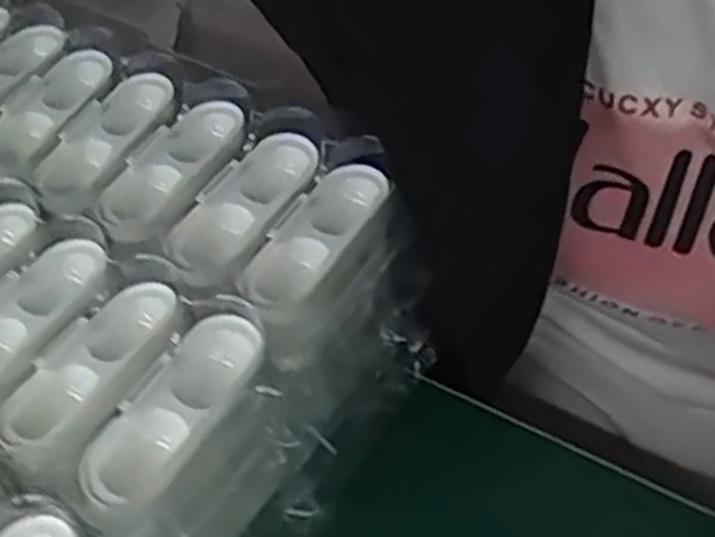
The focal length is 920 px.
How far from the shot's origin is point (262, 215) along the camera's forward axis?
304 millimetres

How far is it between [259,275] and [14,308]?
77mm

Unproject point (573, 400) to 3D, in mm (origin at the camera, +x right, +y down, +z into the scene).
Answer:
(93, 57, 395)

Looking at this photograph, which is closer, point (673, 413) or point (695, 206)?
point (695, 206)

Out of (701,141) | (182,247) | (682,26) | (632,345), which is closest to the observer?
(682,26)

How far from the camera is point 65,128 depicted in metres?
0.334

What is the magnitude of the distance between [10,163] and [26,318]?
0.074 meters

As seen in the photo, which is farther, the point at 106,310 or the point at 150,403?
the point at 106,310

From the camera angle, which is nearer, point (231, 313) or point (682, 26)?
point (682, 26)

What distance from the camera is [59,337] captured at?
0.278 metres

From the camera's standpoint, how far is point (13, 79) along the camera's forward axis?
1.167ft

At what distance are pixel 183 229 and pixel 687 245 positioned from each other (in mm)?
164

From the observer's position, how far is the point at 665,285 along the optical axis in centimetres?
30.9

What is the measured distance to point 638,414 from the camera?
0.391 meters

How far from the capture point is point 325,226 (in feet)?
0.987

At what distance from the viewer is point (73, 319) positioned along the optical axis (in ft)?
0.926

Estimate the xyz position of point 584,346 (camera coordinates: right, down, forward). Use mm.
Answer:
(95, 33, 384)

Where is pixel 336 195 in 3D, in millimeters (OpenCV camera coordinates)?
(-7, -25, 309)

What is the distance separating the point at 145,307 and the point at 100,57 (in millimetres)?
124

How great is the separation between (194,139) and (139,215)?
4.1cm

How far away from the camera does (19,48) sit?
0.370 m

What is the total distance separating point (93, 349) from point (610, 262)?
17.2cm

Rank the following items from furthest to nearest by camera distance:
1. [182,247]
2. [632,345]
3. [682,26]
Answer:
[632,345] → [182,247] → [682,26]
